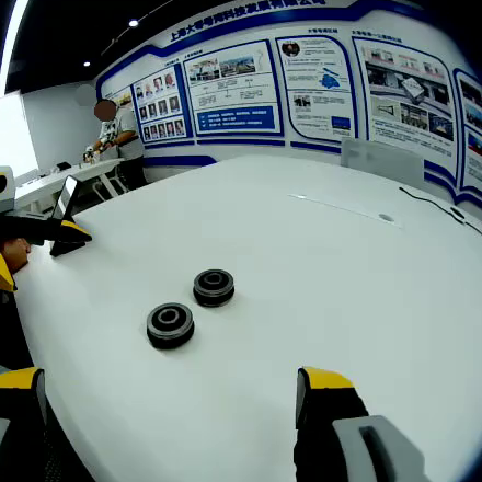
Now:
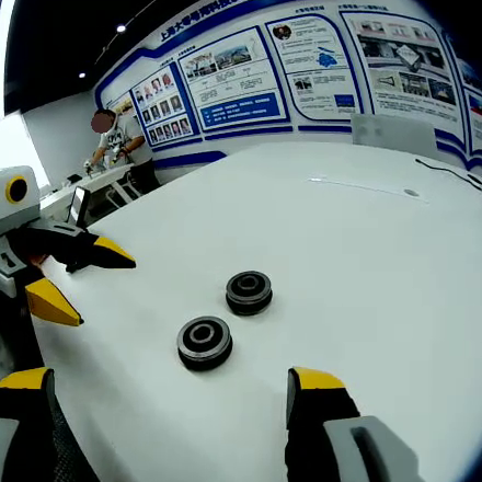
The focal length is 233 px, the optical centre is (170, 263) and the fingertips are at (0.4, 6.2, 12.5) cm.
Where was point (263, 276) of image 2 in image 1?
[227, 274]
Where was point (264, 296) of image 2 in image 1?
[226, 291]
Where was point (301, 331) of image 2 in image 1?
[258, 324]
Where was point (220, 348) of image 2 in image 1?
[183, 330]
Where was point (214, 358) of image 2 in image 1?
[177, 338]
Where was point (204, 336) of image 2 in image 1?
[170, 319]
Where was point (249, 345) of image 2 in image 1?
[211, 332]
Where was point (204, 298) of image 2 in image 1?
[173, 288]
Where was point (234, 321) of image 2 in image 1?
[198, 310]
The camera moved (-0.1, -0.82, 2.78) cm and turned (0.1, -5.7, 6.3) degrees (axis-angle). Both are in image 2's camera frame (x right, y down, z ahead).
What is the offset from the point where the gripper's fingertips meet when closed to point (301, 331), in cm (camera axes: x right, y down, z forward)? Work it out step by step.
In image 1: (258, 324)
Lens distortion: too large to triangulate
Depth ≈ 16.0 cm
Right of the camera ≈ 10.5 cm
Down from the camera ≈ 5.5 cm
Offset = (right, down, depth) - fingertips = (10.5, 5.5, 16.0) - (0.4, 6.2, 12.5) = (10.1, -0.7, 3.5) cm
Between the fingers? no
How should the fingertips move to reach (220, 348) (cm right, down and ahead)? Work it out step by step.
In image 1: (183, 330)
Lens distortion: too large to triangulate
Depth ≈ 15.6 cm
Right of the camera ≈ 3.6 cm
Down from the camera ≈ 6.1 cm
Offset = (right, down, depth) - fingertips = (3.6, 6.1, 15.6) - (0.4, 6.2, 12.5) = (3.2, -0.1, 3.1) cm
Between the fingers? no
